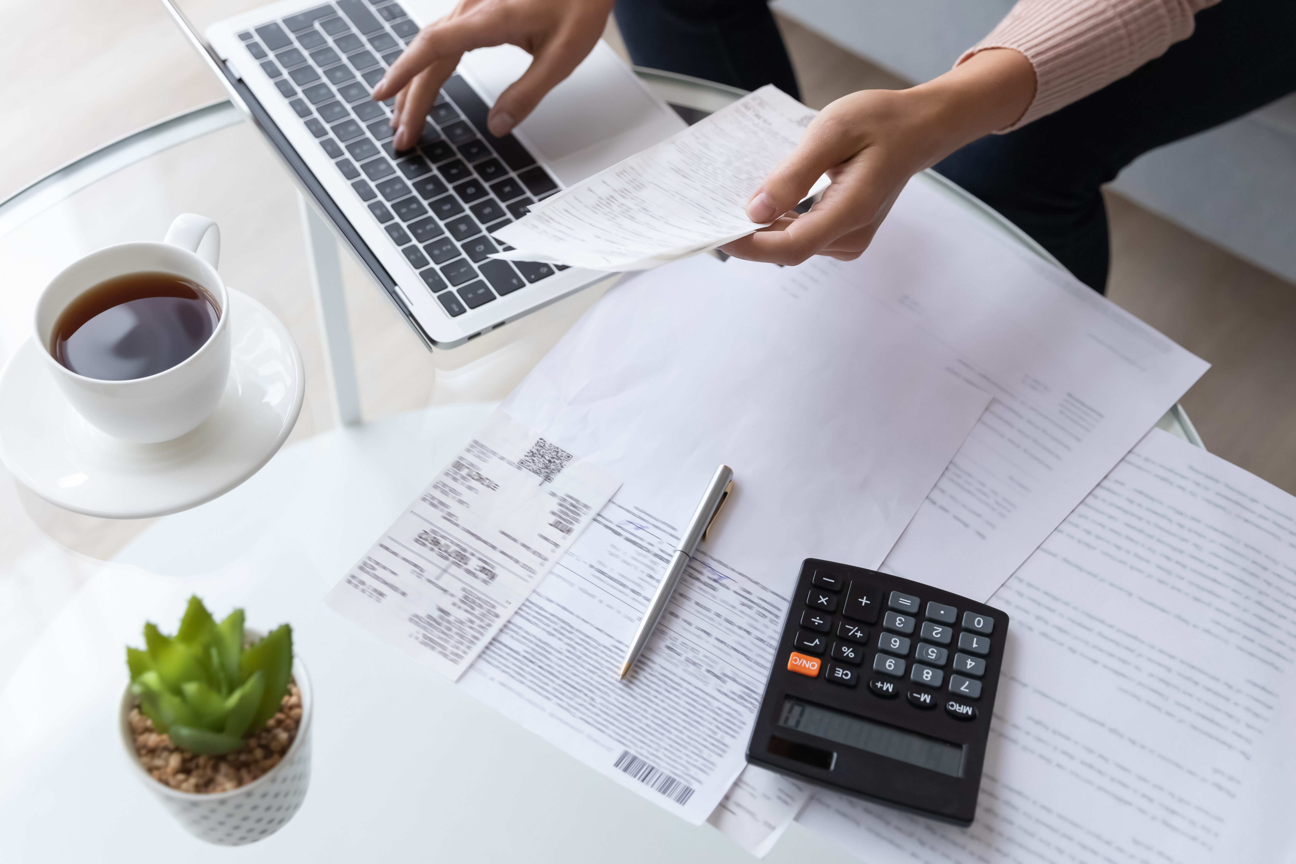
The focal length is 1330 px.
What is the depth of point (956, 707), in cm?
64.5
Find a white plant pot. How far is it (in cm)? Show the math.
Location: (240, 802)
Opposite edges: (159, 799), (310, 768)
Size in the image = sqrt((310 - 159)^2 + (799 - 768)^2) = 154 px
True size ≈ 6.5 cm
Depth = focal length * true size / size in the image = 1330 * 6.5 / 154 = 56.1 cm
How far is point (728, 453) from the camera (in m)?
0.727
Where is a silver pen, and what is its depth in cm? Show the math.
Location: (681, 558)
Opposite edges: (621, 675), (730, 468)
Size in the image = sqrt((730 - 621)^2 + (675 - 468)^2) = 234 px
True size ≈ 12.2 cm
Depth = focal length * true size / size in the image = 1330 * 12.2 / 234 = 69.3 cm
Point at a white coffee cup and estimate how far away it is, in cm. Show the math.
Location: (162, 389)
Opposite edges: (131, 441), (180, 215)
Size in the image = sqrt((180 - 131)^2 + (441 - 215)^2) = 231 px
True size ≈ 11.1 cm
Depth = focal length * true size / size in the image = 1330 * 11.1 / 231 = 63.9 cm
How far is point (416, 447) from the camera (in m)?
0.755
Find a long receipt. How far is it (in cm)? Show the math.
Location: (666, 193)
Opposite edges: (493, 255), (814, 116)
Size in the image = sqrt((814 - 493)^2 + (255 - 116)^2) = 350 px
True size ≈ 19.6 cm
Depth = focal length * true size / size in the image = 1330 * 19.6 / 350 = 74.5 cm
